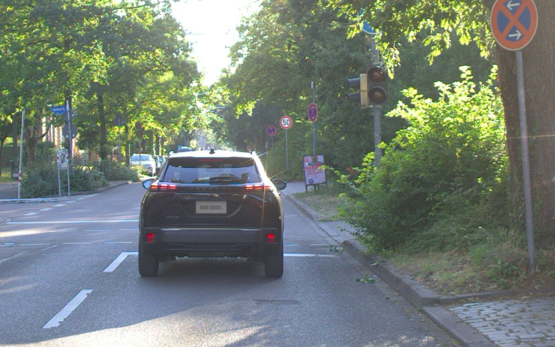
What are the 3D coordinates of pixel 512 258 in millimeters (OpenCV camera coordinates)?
(2468, 891, 14484)

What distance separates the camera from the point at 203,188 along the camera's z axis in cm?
1575

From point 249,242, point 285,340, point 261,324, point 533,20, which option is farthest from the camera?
point 249,242

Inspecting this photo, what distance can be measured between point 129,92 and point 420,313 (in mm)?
60528

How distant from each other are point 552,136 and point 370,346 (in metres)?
4.08

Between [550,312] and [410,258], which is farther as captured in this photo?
[410,258]

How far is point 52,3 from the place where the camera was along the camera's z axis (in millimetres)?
55265

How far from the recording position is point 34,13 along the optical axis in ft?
191

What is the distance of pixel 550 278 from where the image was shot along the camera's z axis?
13624 mm

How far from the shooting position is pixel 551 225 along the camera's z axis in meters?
14.3

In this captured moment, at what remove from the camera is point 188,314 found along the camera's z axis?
43.2 feet

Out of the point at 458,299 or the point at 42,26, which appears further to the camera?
the point at 42,26

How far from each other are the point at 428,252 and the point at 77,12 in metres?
36.6

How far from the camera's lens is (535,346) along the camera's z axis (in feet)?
35.3

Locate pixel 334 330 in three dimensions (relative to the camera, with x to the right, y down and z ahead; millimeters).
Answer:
(499, 1373, 12087)

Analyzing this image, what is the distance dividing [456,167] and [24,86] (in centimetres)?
3705

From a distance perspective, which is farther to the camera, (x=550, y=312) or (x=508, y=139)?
(x=508, y=139)

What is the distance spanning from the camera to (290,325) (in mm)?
12484

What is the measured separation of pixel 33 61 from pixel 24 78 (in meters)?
0.76

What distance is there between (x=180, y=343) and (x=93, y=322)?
1581mm

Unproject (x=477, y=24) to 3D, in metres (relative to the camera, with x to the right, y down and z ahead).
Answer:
(2.21, -1.64, 15.19)

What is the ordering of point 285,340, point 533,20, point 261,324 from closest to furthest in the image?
1. point 285,340
2. point 261,324
3. point 533,20

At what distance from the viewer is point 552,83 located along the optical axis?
1401 centimetres
